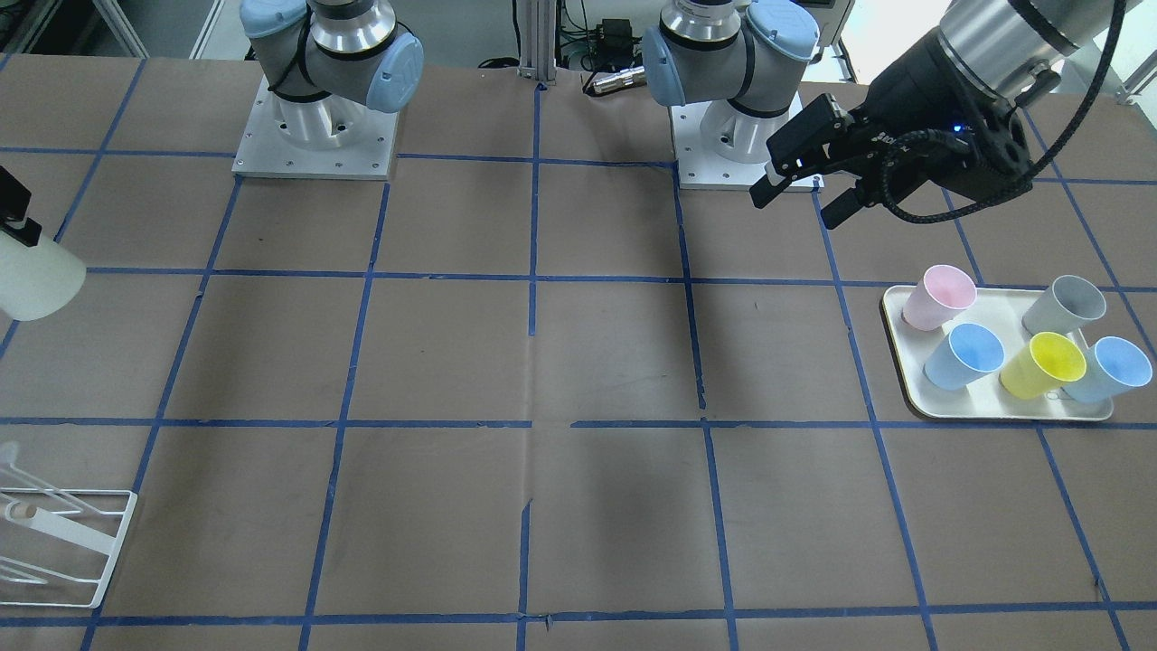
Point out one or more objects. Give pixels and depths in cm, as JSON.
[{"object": "yellow plastic cup", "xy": [1050, 360], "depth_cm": 88.4}, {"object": "pink plastic cup", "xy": [945, 290], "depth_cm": 93.6}, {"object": "silver metal cylinder", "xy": [631, 77], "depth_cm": 117.7}, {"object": "grey plastic cup", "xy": [1070, 302], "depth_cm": 93.1}, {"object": "white wire cup rack", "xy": [56, 545], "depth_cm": 74.0}, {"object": "blue cup on tray", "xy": [969, 352], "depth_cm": 89.6}]
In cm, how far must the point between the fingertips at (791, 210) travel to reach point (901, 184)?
9.2
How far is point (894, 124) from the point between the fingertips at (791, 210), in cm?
12.5
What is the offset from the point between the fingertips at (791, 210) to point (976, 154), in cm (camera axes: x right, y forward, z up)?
6.1, -16.8, 0.3
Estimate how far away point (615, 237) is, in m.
1.016
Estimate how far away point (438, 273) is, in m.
0.962
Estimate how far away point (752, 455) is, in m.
0.843
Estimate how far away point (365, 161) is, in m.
1.050
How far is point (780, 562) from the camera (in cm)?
77.8
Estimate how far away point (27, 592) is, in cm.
71.6
